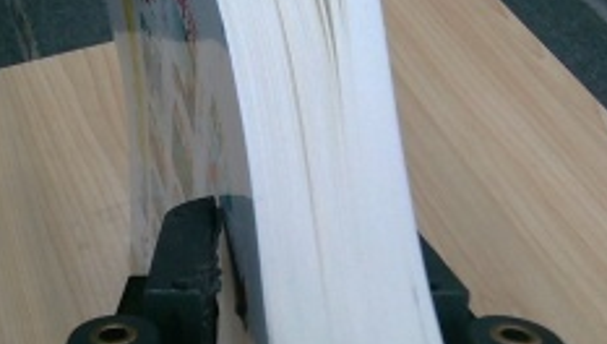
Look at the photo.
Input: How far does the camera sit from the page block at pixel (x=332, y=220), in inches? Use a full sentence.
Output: The page block at pixel (x=332, y=220) has a depth from the camera of 2.9 in.
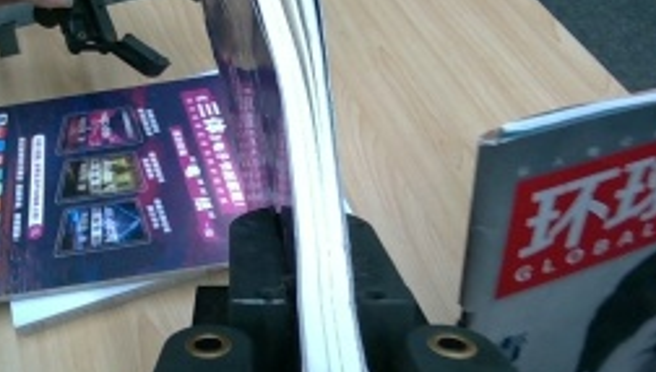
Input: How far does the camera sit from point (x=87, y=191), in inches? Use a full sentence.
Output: Point (x=87, y=191) has a depth from the camera of 16.3 in.
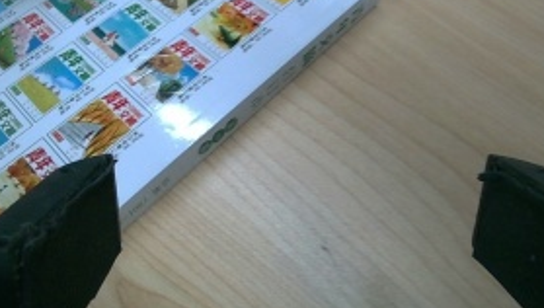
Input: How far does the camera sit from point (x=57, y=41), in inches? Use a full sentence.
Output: Point (x=57, y=41) has a depth from the camera of 7.3 in.
